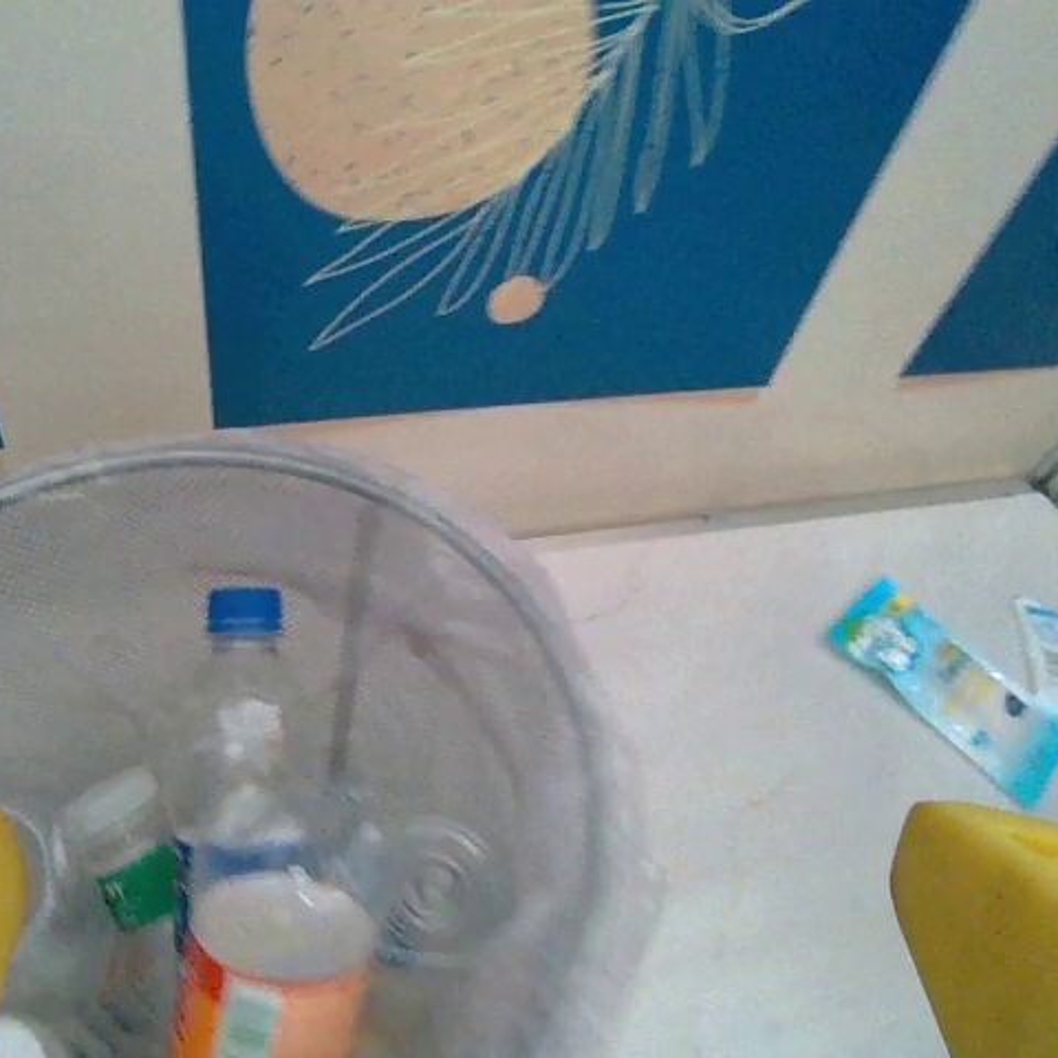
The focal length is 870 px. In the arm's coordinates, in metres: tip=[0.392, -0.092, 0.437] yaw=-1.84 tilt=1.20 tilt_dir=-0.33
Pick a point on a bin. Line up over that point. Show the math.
Bin: at (497, 730)
Spot straight below the gripper: below the picture
Gap right in the picture ≈ 0.044 m
Gap up in the picture ≈ 0.125 m
Picture right, in the arm's axes = (cos(yaw), sin(yaw)) = (cos(-1.84), sin(-1.84)) = (-0.266, -0.964)
Picture up, in the arm's axes = (-sin(yaw), cos(yaw)) = (0.964, -0.266)
Move = gap right * picture right + gap up * picture up = 0.044 * (-0.266, -0.964) + 0.125 * (0.964, -0.266) = (0.109, -0.076) m
New position = tip + move = (0.392, -0.092) + (0.109, -0.076) = (0.501, -0.168) m
Length of the move = sqrt(0.109^2 + (-0.076)^2) = 0.133 m
Already lined up (within 0.02 m)? 0.133 >= 0.02, so no
